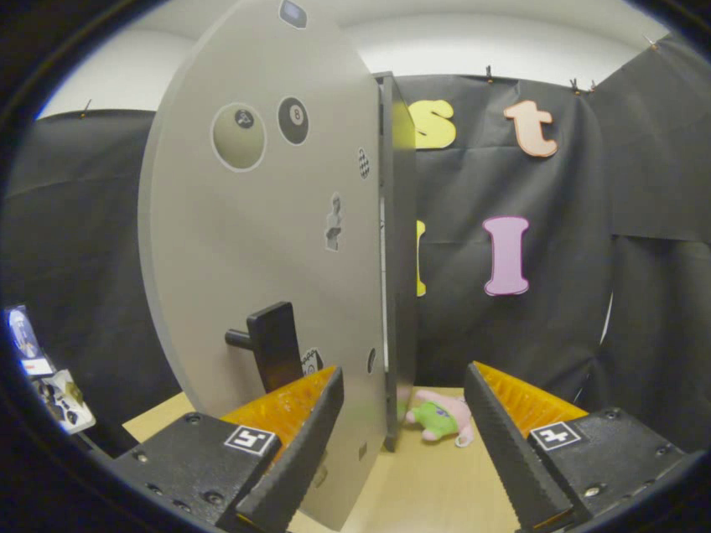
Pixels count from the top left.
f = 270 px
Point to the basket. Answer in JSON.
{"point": null}

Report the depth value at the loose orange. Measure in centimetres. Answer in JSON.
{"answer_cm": null}

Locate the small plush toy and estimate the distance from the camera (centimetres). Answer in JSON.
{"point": [441, 416], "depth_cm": 56.8}

